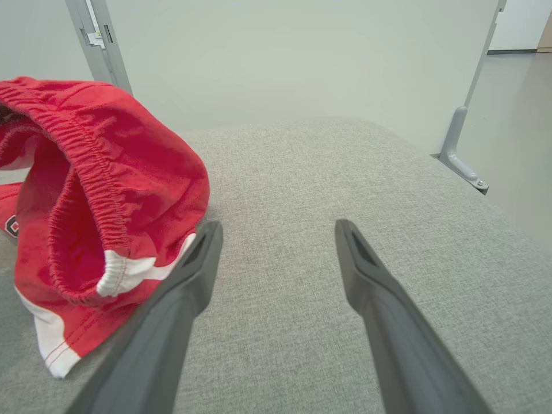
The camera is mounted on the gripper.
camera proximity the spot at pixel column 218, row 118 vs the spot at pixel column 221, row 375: the spot at pixel column 221, row 375
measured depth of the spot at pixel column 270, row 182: 0.31 meters
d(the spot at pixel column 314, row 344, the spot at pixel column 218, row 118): 0.67 meters
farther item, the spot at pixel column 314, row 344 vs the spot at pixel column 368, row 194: the spot at pixel column 368, row 194
